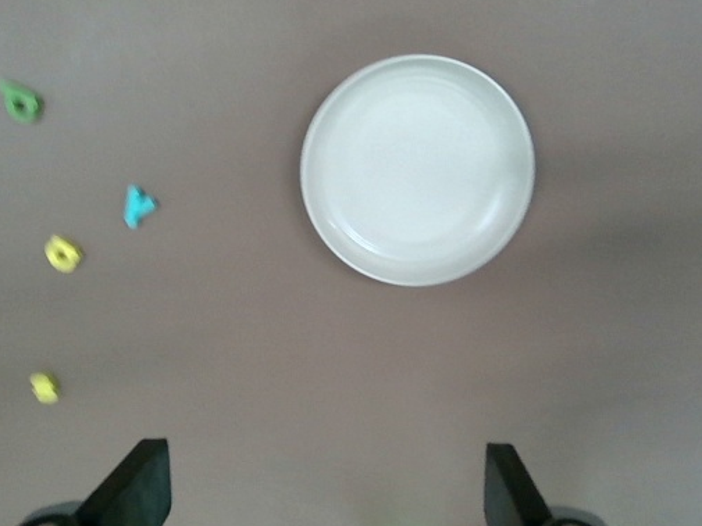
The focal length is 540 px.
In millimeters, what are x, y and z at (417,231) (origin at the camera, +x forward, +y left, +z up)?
(492, -61, 29)

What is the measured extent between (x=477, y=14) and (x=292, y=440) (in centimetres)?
44.9

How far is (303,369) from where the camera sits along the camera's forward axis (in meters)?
0.546

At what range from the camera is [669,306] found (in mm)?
518

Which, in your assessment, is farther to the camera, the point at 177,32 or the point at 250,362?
the point at 250,362

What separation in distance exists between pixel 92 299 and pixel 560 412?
0.487 meters

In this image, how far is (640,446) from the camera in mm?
574

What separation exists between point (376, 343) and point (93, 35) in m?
0.369

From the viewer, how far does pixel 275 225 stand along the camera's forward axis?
0.497 meters

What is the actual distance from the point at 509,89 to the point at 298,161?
19.3cm

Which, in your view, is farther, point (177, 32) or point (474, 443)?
point (474, 443)

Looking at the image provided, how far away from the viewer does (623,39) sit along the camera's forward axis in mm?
440

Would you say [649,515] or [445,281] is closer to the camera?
[445,281]

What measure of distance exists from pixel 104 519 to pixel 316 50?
0.405 metres

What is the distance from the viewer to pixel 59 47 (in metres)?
0.448

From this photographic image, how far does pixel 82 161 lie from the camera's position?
1.572 feet

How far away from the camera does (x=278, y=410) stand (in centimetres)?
56.2

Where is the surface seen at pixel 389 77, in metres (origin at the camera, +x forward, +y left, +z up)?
(0.440, -0.032, 0.153)

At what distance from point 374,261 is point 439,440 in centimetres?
21.9

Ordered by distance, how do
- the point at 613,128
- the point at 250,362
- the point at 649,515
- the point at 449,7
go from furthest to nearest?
the point at 649,515, the point at 250,362, the point at 613,128, the point at 449,7

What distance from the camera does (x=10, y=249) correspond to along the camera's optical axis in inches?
19.93

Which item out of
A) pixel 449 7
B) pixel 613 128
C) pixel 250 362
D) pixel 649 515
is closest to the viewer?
pixel 449 7

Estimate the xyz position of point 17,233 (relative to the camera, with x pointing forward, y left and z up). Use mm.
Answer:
(502, 307, 27)
